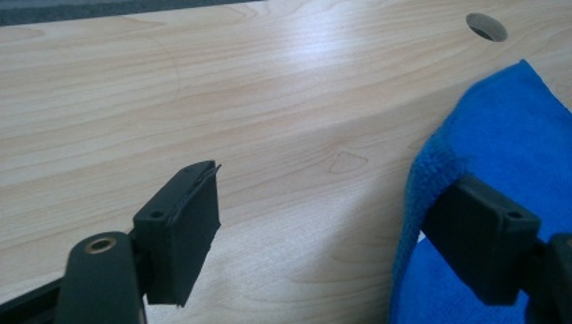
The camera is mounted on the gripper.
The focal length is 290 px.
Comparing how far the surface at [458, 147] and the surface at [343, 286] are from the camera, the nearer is the surface at [343, 286].
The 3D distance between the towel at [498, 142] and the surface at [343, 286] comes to 17.9 centimetres.
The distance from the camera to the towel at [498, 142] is 23.5 centimetres.
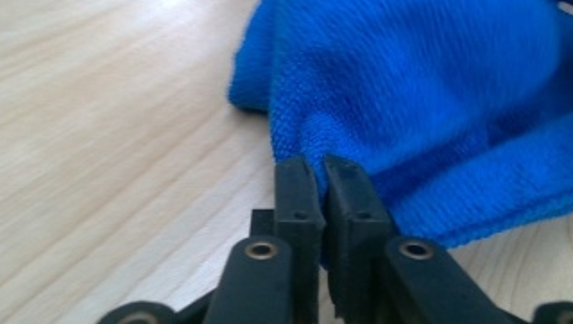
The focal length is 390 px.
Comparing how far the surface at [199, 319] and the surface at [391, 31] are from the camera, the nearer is the surface at [199, 319].
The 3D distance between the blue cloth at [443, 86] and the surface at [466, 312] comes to 9.3 centimetres.
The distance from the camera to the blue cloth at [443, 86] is 13.2 centimetres.
